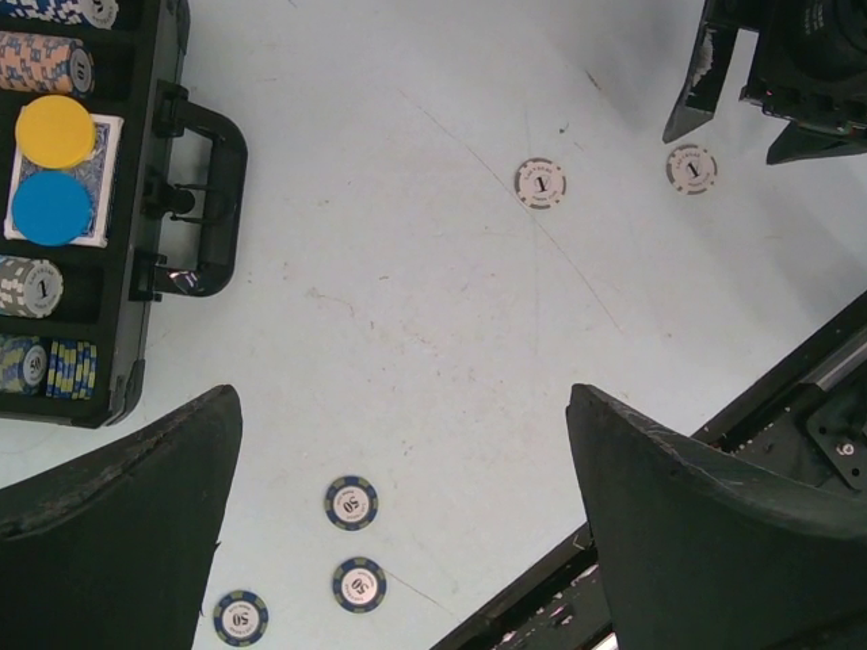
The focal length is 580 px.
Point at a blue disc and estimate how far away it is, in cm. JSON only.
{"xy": [53, 199], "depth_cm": 38.4}
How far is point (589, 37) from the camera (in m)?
0.47
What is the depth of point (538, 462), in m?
0.45
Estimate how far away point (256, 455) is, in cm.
44.0
